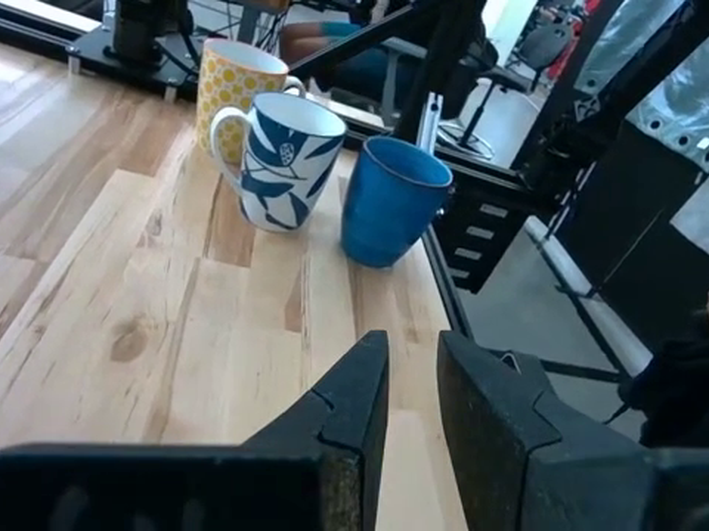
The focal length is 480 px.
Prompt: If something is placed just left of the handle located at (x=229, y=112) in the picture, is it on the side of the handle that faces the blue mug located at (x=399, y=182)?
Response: No

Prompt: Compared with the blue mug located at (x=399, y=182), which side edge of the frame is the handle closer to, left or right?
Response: Left

